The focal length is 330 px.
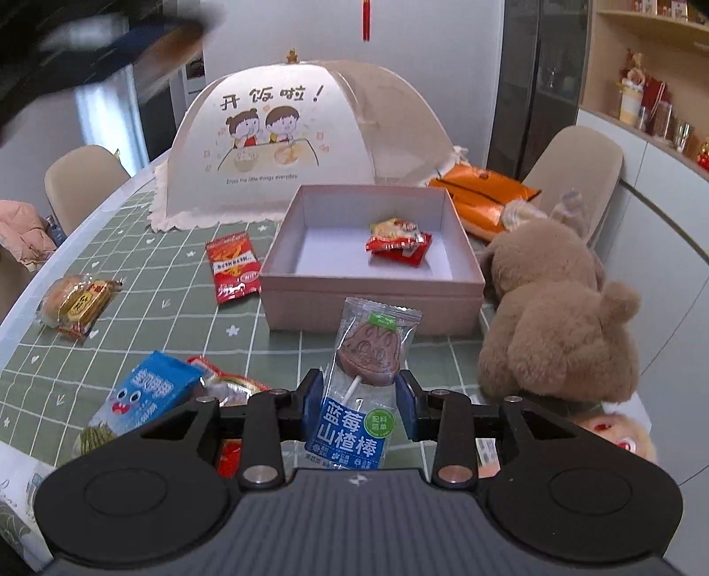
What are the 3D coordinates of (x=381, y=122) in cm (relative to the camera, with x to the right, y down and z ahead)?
(4.8, -34.5, 58.3)

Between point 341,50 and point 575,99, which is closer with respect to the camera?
point 575,99

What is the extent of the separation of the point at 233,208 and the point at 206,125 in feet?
0.541

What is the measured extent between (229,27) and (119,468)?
2.243 meters

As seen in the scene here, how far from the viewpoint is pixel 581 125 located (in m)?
0.983

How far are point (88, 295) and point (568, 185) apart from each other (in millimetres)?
1375

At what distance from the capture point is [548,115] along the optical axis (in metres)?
1.237

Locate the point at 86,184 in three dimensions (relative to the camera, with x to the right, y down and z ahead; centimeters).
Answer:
(-96.0, -40.3, 82.2)

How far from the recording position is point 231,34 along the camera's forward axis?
140.5cm

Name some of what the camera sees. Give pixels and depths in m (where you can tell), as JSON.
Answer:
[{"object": "blue packet", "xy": [146, 394], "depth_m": 0.220}, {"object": "yellow packet", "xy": [77, 299], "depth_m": 0.317}, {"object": "red packet", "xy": [233, 265], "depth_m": 0.383}, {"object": "pink box", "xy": [367, 290]}, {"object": "blue wrapper", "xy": [365, 377], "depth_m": 0.134}]

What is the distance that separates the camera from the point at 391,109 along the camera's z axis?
1.989 feet

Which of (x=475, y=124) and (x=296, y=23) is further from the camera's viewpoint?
(x=475, y=124)

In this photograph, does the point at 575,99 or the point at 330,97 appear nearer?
the point at 330,97

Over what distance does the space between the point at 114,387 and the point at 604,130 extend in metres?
1.505

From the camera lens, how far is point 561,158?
3.332 feet

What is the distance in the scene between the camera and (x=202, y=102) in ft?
2.127

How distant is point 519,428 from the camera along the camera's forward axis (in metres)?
0.070

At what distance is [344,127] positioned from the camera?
18.55 inches
